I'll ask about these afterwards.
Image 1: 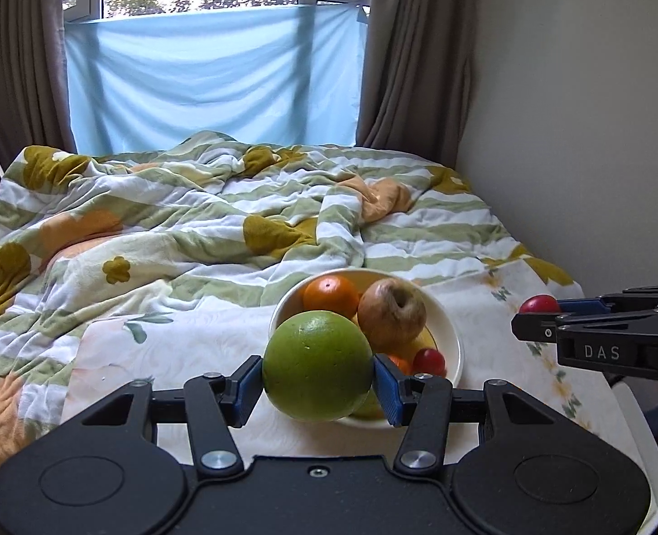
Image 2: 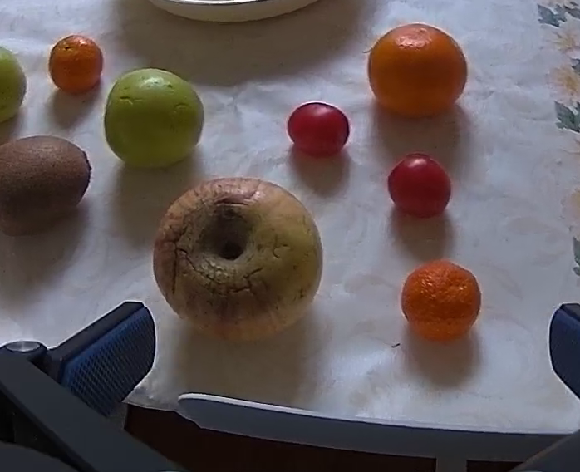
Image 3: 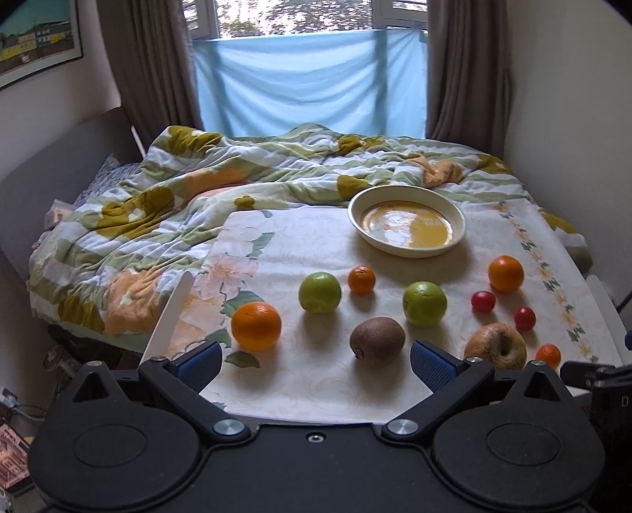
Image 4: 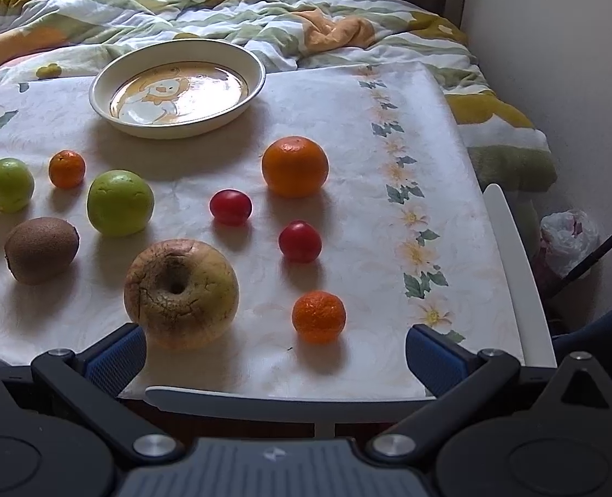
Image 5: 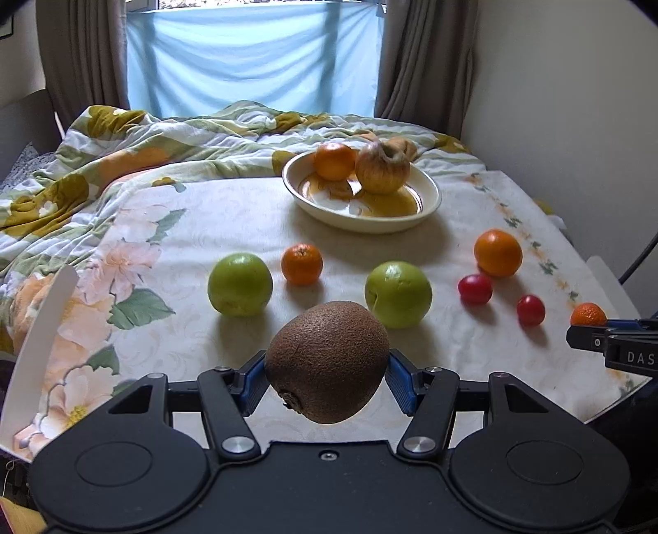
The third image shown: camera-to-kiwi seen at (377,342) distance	285 millimeters
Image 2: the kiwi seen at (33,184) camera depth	299 millimeters
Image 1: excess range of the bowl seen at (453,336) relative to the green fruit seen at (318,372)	216 millimeters
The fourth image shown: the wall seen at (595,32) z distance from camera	618 millimeters
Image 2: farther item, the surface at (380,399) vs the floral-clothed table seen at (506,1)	the floral-clothed table seen at (506,1)
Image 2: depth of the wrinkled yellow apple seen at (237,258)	251 millimeters
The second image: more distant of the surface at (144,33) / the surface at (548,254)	the surface at (144,33)
